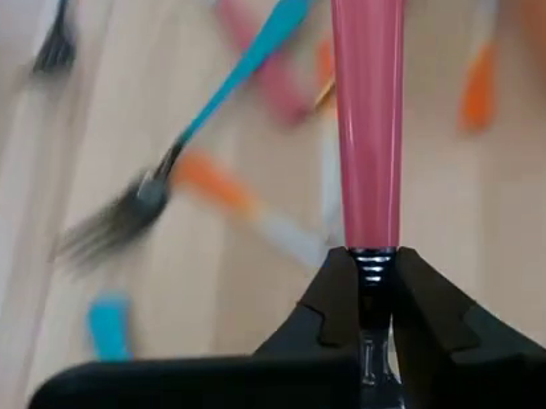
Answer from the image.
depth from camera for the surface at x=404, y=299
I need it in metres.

0.078

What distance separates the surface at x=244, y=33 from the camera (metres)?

0.278

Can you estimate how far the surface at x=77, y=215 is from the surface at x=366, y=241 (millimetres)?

217

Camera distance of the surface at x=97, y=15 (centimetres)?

30.1

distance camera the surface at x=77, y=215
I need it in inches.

10.4

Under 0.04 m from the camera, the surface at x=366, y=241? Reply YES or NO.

NO.

